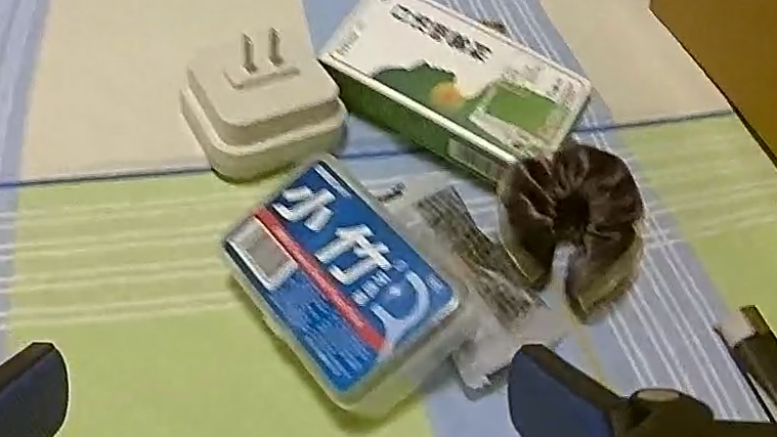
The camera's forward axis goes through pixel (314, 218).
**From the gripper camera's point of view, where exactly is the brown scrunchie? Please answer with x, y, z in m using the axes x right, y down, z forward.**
(0.111, 0.011, 0.279)

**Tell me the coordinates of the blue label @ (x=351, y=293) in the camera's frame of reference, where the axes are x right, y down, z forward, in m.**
(0.020, 0.040, 0.242)

